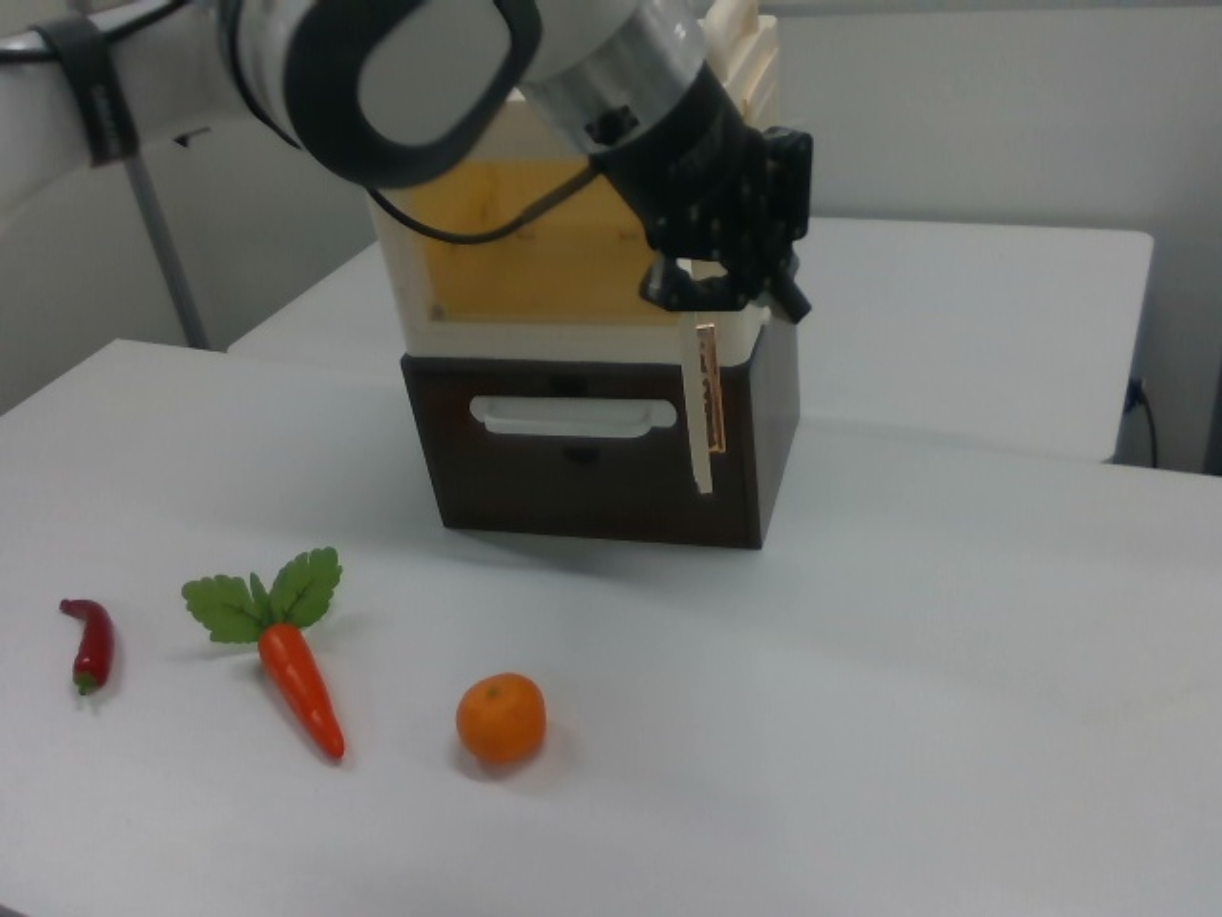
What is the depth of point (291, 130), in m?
0.486
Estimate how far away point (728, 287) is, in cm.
65.5
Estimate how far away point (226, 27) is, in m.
0.532
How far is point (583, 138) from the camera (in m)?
0.552
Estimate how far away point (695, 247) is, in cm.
62.1
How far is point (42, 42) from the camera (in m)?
0.506
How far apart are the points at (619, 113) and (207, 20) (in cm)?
19.6
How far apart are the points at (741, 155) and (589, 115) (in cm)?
8.9
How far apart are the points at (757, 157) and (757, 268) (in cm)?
6.2
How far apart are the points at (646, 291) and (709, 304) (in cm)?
3.6
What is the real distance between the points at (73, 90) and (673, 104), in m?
0.269
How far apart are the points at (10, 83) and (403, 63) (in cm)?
17.7
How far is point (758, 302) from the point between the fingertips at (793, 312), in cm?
2.9
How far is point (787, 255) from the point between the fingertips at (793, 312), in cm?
4.7
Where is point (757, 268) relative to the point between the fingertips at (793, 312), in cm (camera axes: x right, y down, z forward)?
-2.8, -1.9, -4.6
